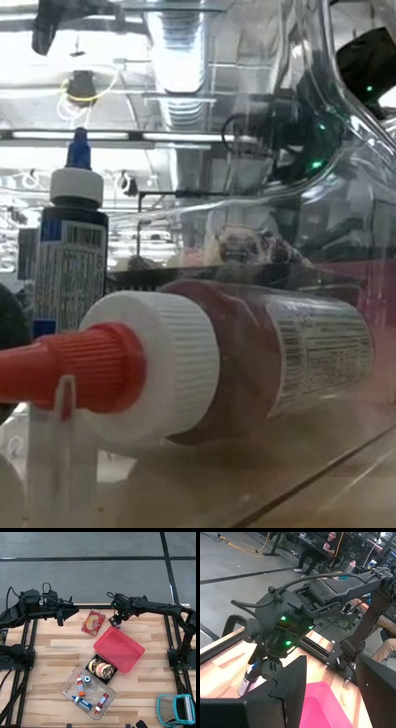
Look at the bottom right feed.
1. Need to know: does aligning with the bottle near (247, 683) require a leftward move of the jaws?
Yes.
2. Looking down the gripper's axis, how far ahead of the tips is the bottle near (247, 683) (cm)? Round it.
~27 cm.
